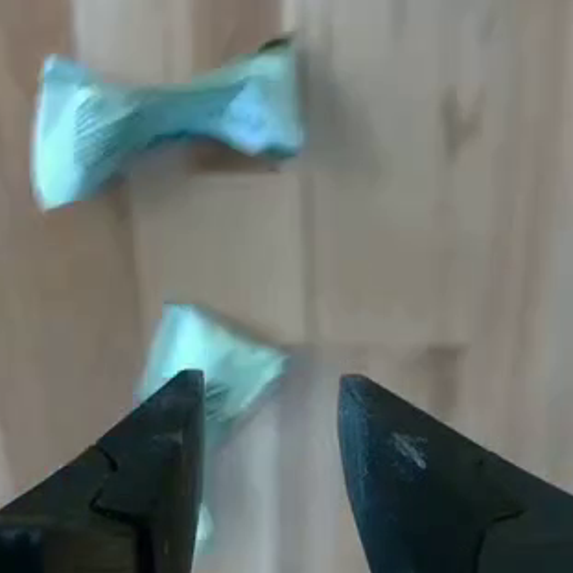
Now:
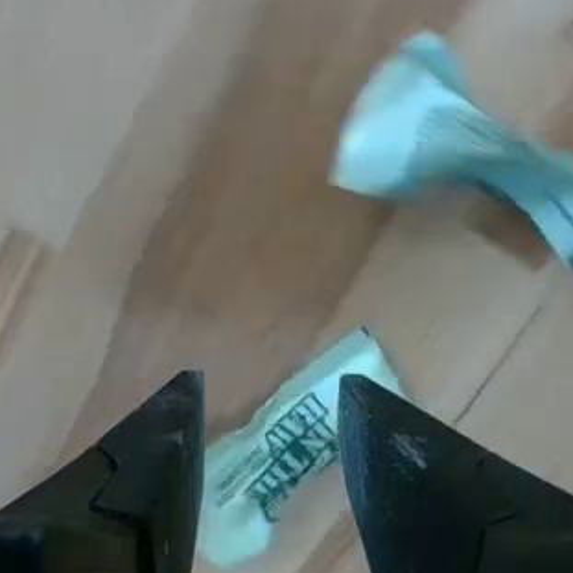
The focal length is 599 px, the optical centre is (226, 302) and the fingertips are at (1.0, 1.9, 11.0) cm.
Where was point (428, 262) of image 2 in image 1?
[183, 217]
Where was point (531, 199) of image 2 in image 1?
[207, 120]
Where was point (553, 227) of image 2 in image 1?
[241, 134]
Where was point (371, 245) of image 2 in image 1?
[131, 230]
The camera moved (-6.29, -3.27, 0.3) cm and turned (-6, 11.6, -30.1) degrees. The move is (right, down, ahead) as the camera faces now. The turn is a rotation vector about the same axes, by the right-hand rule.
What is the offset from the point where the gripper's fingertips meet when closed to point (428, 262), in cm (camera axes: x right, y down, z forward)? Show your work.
Same point in image 1: (183, 217)
Lens distortion: small
Corrected for the turn = (183, 217) rotated by (6, -11.6, 30.1) degrees = (129, 108)
Parallax in x = 129 - 428 = -299 px
Pixels from centre = 129 - 226 = -97 px
Depth = (focal length * move right - pixels from centre * move ahead) / parallax = (599 * (-6.29) - (-97) * 0.3) / (-299) = (-3767.71 - (-29.1)) / (-299) = -3738.61 / (-299) = 12.5 cm
Right of the camera = (x - centre x) * depth / focal length = (428 - 226) * 12.5 / 599 = 4.2 cm
Down from the camera = (y - centre y) * depth / focal length = (262 - 302) * 12.5 / 599 = -0.8 cm
Offset = (right, down, depth) - fingertips = (4.2, -0.8, 12.5) - (1.0, 1.9, 11.0) = (3.2, -2.7, 1.5) cm
Is that point where the fingertips would close? no
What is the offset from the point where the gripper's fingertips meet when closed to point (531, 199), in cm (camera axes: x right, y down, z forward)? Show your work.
Same point in image 1: (207, 120)
Lens distortion: small
Corrected for the turn = (207, 120) rotated by (6, -11.6, 30.1) degrees = (202, 33)
Parallax in x = 202 - 531 = -329 px
Pixels from centre = 202 - 226 = -24 px
Depth = (focal length * move right - pixels from centre * move ahead) / parallax = (599 * (-6.29) - (-24) * 0.3) / (-329) = (-3767.71 - (-7.2)) / (-329) = -3760.51 / (-329) = 11.4 cm
Right of the camera = (x - centre x) * depth / focal length = (531 - 226) * 11.4 / 599 = 5.8 cm
Down from the camera = (y - centre y) * depth / focal length = (199 - 302) * 11.4 / 599 = -2.0 cm
Offset = (right, down, depth) - fingertips = (5.8, -2.0, 11.4) - (1.0, 1.9, 11.0) = (4.8, -3.9, 0.4) cm
Is that point where the fingertips would close? no
